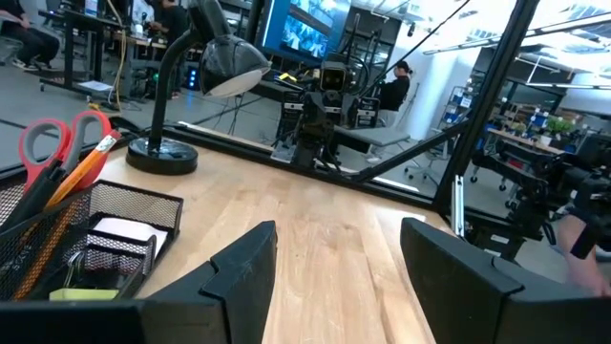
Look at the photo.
> Ignoring left-right and up-down, how far ahead of the fingers along the gripper's axis is the red-handled scissors at pixel 71,144?
Around 163 mm.
> How far sideways must you move the gripper to be aligned with the red-handled scissors at pixel 71,144?
218 mm to the left.
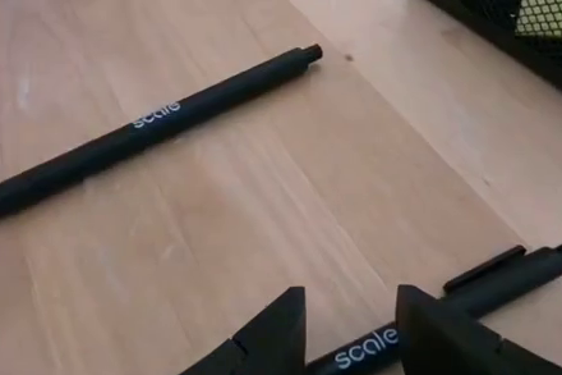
> Ignoring left-right and up-down, how far ahead of the fingers along the gripper's axis is the black pen at pixel 45,179?
Around 41 mm.
> How far sideways must you move the gripper to be aligned with the black pen at pixel 45,179?
101 mm to the left.
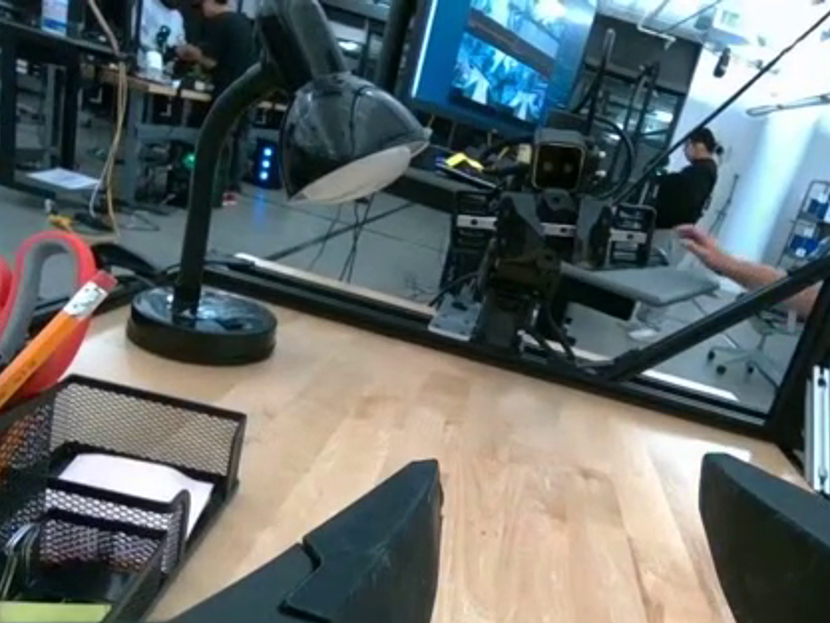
> Ignoring left-right and up-down, how far ahead of the fingers along the gripper's axis is the red-handled scissors at pixel 4,319?
Around 159 mm.
> How far sideways must you move the gripper to be aligned with the red-handled scissors at pixel 4,319?
220 mm to the left.
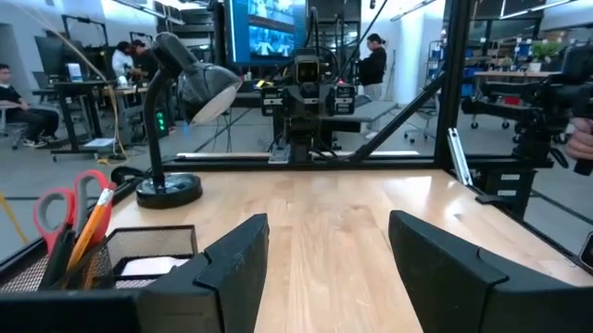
> Ignoring left-right and up-down, how far ahead of the fingers along the gripper's axis is the orange pencil at pixel 104,202?
Around 138 mm.
> How far sideways must you move the gripper to be aligned with the orange pencil at pixel 104,202?
181 mm to the left.
